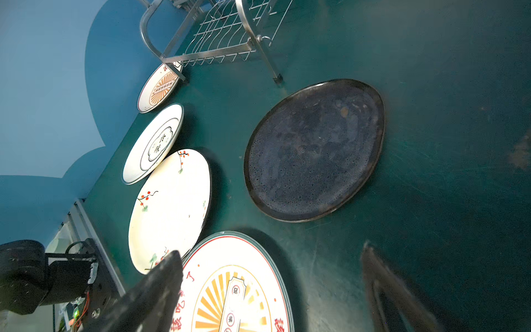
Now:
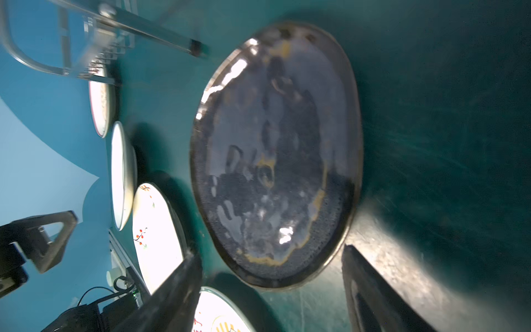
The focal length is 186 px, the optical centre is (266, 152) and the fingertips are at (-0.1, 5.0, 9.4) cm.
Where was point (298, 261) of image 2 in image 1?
[326, 198]
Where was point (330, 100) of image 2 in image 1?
[370, 121]
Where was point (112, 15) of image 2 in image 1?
[260, 41]
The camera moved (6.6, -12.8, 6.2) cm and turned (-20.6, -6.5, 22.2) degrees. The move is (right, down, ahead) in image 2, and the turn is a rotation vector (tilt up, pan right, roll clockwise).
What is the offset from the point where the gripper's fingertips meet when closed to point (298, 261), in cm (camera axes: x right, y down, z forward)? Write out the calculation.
Match in image 1: (326, 198)
Lens distortion: small
Corrected for the turn = (326, 198) rotated by (20.6, 6.5, -22.2) degrees = (351, 101)
Shift in y = 101 - 261 = -160 px
Pixels from centre = 101 - 152 = -51 px
Depth = (focal length * move down - pixels from centre * move ahead) / shift = (186 * (-12.8) - (-51) * 6.2) / (-160) = (-2380.8 - (-316.2)) / (-160) = -2064.6 / (-160) = 12.9 cm
Right of the camera ≈ 2.2 cm
Down from the camera ≈ 7.1 cm
From the fingertips = (right, down, depth) - fingertips = (2.2, 7.1, 12.9) - (-0.1, 5.0, 9.4) = (2.3, 2.1, 3.5) cm
Is that point where the fingertips would close? no
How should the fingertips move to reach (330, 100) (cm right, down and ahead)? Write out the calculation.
Match in image 1: (370, 121)
Lens distortion: small
Corrected for the turn = (370, 121) rotated by (20.6, 6.5, -22.2) degrees = (383, -16)
Shift in y = -16 - 100 = -116 px
Pixels from centre = -16 - 152 = -168 px
Depth = (focal length * move down - pixels from centre * move ahead) / shift = (186 * (-12.8) - (-168) * 6.2) / (-116) = (-2380.8 - (-1041.6)) / (-116) = -1339.2 / (-116) = 11.5 cm
Right of the camera ≈ 4.0 cm
Down from the camera ≈ -3.0 cm
From the fingertips = (right, down, depth) - fingertips = (4.0, -3.0, 11.5) - (-0.1, 5.0, 9.4) = (4.1, -8.0, 2.1) cm
Is that point where the fingertips would close? no
